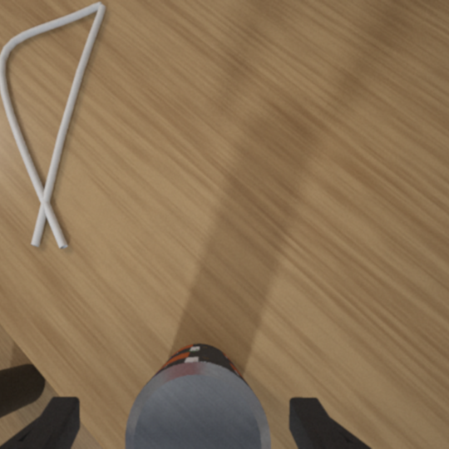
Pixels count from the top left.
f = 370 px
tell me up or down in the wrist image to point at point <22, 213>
Up.
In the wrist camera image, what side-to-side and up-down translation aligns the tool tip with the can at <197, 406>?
Right: 5 mm, then up: 0 mm.
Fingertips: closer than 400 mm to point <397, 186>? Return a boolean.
True
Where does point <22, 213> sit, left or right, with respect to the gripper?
Left.
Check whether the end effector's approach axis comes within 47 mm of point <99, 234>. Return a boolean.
False
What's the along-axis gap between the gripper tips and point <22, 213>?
About 175 mm.
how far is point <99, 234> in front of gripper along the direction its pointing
About 166 mm.
